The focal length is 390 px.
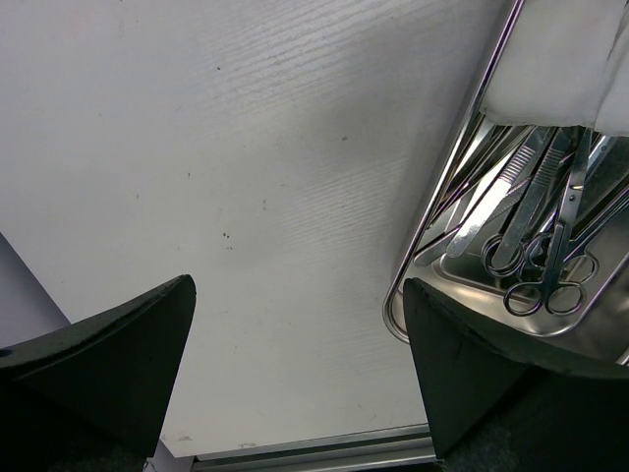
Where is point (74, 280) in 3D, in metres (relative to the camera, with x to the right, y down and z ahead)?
(-0.202, 0.034, 0.324)

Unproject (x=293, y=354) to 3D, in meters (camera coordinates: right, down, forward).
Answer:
(-0.016, 0.097, 0.330)

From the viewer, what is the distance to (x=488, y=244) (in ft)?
0.841

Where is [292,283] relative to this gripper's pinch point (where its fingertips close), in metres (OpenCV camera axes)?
(-0.010, 0.016, 0.148)

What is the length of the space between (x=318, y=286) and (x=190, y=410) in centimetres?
20.1

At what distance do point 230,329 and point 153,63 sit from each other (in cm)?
20.8

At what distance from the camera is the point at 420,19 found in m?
0.209

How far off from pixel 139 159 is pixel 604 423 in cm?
28.1

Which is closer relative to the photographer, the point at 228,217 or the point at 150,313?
the point at 150,313

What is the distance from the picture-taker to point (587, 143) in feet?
0.722

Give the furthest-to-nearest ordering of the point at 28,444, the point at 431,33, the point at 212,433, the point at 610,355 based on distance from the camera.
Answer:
the point at 212,433, the point at 610,355, the point at 431,33, the point at 28,444

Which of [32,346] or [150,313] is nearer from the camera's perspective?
[32,346]

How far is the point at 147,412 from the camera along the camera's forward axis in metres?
0.108

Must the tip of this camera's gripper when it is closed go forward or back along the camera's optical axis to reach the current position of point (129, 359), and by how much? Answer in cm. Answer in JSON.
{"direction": "back", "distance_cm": 5.2}

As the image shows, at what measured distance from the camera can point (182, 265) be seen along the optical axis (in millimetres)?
303

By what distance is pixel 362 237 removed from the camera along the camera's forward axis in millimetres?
273

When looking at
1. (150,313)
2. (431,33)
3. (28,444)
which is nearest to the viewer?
(28,444)

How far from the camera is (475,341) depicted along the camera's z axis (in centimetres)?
8.4

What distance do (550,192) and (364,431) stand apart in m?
0.264

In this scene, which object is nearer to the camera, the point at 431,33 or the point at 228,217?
the point at 431,33

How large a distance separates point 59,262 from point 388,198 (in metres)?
0.271

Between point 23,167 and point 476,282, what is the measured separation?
34.0 centimetres

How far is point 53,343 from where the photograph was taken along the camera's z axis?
0.081 meters

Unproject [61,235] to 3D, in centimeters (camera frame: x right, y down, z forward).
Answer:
(-20.0, -0.4, 30.5)

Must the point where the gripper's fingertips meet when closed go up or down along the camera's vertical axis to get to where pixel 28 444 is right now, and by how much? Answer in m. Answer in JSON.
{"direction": "down", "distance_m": 0.018}

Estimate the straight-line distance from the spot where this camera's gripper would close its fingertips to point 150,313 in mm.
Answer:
57

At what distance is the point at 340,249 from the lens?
0.279 meters
